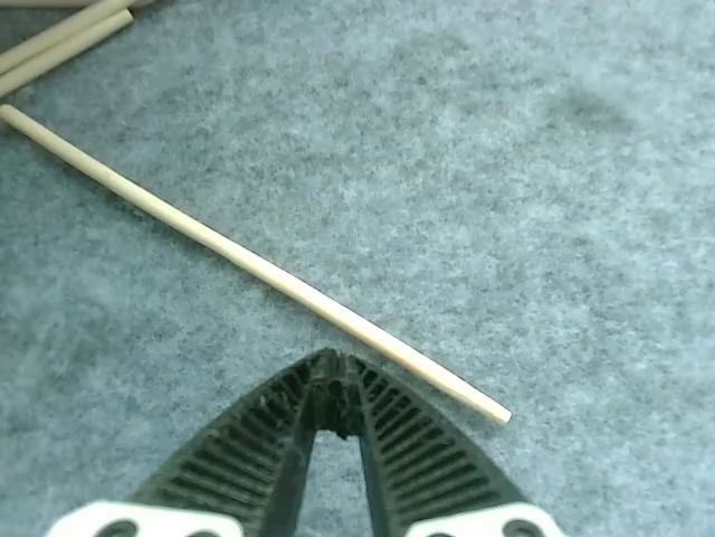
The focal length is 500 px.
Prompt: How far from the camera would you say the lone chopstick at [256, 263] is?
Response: Roughly 155 mm.

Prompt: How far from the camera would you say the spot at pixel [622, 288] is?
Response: Roughly 151 mm.

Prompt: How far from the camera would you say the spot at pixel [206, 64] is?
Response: Roughly 179 mm.

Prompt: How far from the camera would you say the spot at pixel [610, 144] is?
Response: Roughly 163 mm.

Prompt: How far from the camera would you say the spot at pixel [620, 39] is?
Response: Roughly 174 mm.

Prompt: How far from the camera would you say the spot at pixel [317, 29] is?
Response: Roughly 179 mm.

